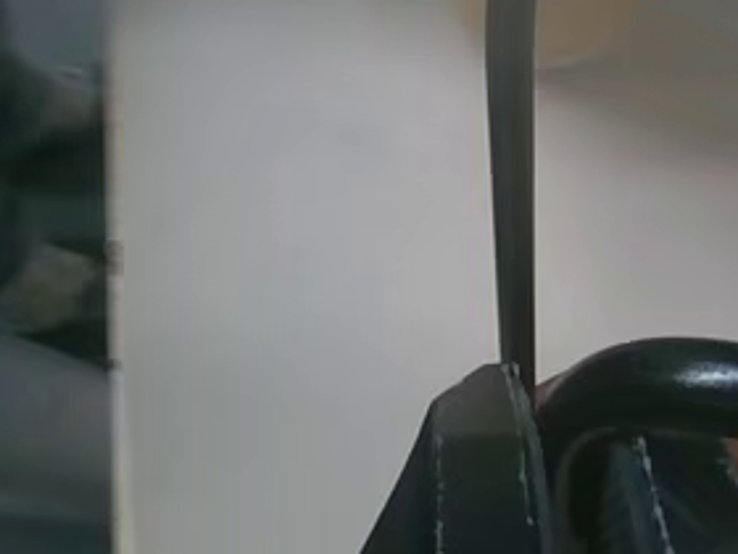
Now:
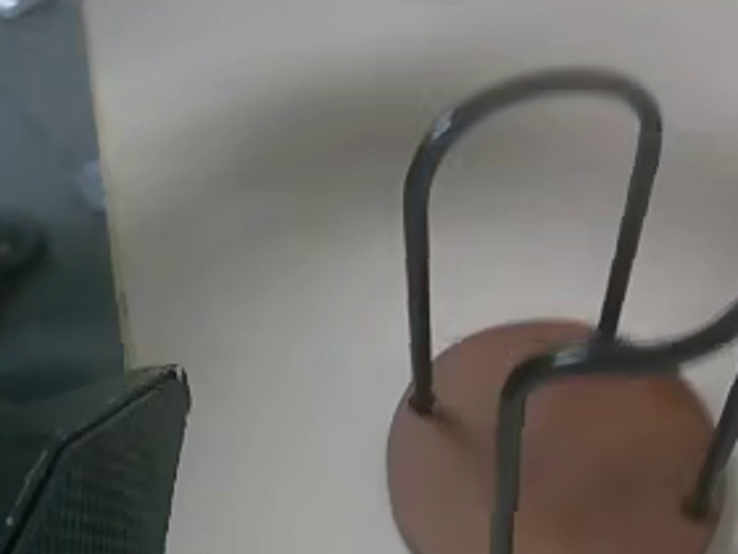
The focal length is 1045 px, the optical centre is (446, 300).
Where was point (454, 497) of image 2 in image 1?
hidden
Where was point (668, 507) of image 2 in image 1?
out of view
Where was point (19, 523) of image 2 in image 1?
on the gripper
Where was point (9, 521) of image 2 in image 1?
on the gripper
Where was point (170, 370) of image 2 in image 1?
on the gripper
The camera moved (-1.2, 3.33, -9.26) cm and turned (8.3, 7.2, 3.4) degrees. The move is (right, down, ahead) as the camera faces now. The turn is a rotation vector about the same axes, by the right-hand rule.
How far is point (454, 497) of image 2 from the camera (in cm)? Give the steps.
In image 1: hidden, so can't triangulate
Estimated depth ≈ 31.4 cm
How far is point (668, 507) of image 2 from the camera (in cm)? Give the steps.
In image 1: out of view, so can't triangulate
Estimated depth ≈ 31.2 cm
